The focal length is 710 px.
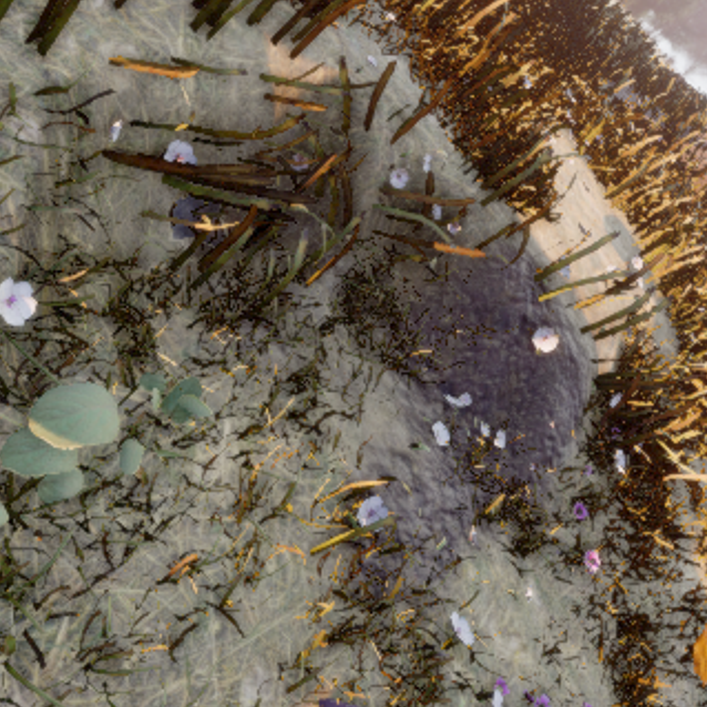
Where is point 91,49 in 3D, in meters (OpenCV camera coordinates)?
(-1.65, -1.98, 4.67)

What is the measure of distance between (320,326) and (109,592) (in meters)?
2.90

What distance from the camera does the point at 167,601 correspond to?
4.43 metres

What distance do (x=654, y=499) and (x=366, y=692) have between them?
5026mm

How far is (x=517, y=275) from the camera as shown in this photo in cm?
764

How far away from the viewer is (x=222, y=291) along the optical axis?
19.6ft

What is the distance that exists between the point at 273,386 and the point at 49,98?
102 inches

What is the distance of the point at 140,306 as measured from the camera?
506 cm

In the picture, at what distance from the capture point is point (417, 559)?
5.97 m

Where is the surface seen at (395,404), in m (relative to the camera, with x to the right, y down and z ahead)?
(0.44, 0.45, 6.77)

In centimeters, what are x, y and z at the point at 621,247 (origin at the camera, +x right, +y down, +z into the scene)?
(440, -175, 1098)

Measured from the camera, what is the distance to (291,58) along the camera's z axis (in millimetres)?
6318

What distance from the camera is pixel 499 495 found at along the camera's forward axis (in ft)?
21.9

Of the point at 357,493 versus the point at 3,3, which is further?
the point at 357,493

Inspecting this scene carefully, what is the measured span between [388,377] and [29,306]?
3837mm

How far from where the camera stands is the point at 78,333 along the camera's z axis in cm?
492

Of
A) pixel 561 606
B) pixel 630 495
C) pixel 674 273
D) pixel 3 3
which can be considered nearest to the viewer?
pixel 3 3

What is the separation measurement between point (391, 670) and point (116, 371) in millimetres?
2827

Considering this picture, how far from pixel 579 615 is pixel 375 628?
2947 millimetres

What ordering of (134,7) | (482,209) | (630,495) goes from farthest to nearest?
(630,495) → (482,209) → (134,7)

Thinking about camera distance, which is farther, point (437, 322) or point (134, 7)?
point (437, 322)

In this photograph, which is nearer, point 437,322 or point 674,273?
point 437,322

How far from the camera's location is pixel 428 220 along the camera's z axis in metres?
6.67
